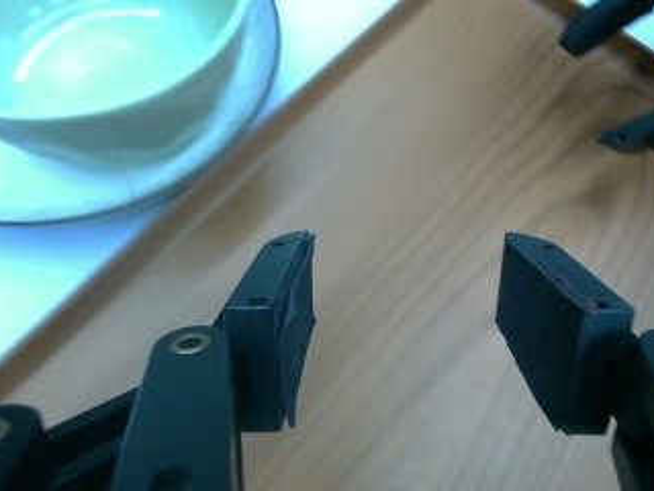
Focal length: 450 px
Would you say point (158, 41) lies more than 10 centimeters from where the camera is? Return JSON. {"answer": true}
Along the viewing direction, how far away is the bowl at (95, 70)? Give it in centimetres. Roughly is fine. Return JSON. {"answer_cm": 22}
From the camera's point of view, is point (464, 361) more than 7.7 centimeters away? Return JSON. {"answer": true}
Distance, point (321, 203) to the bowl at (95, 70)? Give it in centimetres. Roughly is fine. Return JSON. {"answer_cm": 12}
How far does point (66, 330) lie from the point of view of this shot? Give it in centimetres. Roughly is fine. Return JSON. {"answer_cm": 17}
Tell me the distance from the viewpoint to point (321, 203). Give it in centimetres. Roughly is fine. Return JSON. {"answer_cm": 20}
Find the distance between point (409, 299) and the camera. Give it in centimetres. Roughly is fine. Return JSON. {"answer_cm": 19}
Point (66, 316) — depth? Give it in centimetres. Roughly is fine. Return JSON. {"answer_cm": 17}
